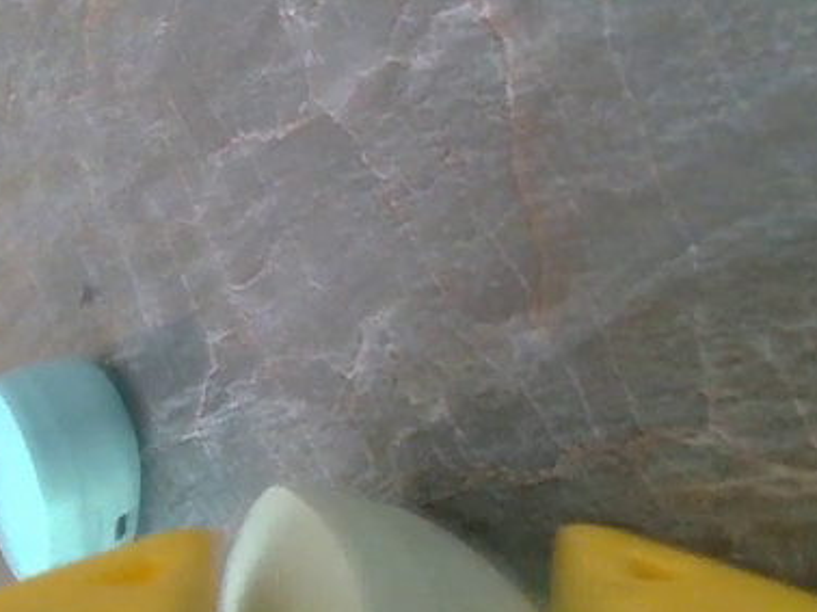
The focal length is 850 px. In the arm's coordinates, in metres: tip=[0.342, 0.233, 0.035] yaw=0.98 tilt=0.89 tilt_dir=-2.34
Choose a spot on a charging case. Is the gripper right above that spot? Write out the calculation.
Charging case: pixel (59, 440)
Spot straight below the gripper: (394, 568)
Gap right in the picture: about -0.101 m
Gap up in the picture: about -0.028 m, after correcting for the viewing angle (in raw pixels, the point is above the landing spot)
Picture right, in the arm's axes = (cos(yaw), sin(yaw)) = (cos(0.98), sin(0.98)) = (0.557, 0.830)
Picture up, in the arm's axes = (-sin(yaw), cos(yaw)) = (-0.830, 0.557)
Move = gap right * picture right + gap up * picture up = -0.101 * (0.557, 0.830) + (-0.028) * (-0.830, 0.557) = (-0.033, -0.099) m
New position = tip + move = (0.342, 0.233) + (-0.033, -0.099) = (0.309, 0.134) m
Length of the move = sqrt((-0.033)^2 + (-0.099)^2) = 0.104 m
Lined up (within 0.02 m)? 0.104 >= 0.02, so no
